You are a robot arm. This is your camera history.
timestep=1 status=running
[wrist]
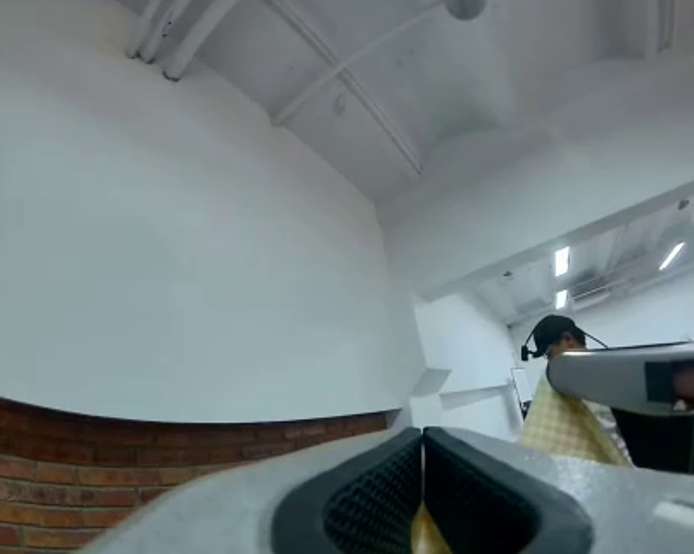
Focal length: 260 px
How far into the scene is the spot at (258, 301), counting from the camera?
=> Roughly 1.04 m
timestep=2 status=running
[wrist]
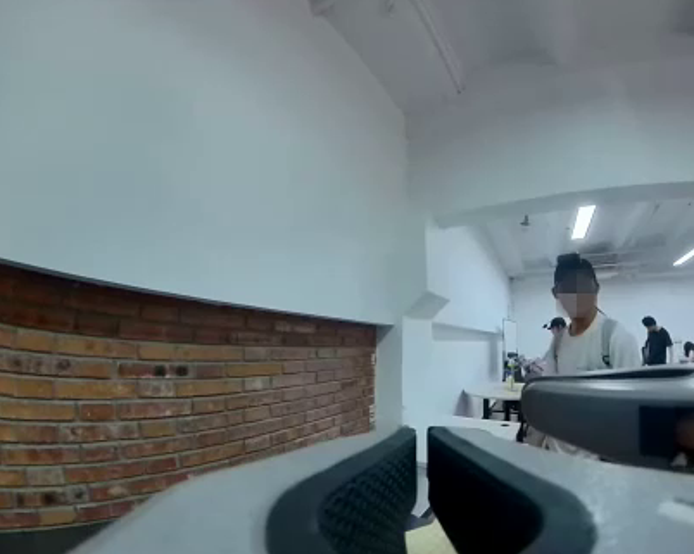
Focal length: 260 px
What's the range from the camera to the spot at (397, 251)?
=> Roughly 1.61 m
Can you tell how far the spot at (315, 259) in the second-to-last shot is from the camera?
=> Roughly 1.40 m
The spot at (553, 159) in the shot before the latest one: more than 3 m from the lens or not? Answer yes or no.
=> No
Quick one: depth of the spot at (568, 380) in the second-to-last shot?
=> Roughly 0.10 m
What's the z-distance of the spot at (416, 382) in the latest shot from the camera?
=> Roughly 1.53 m
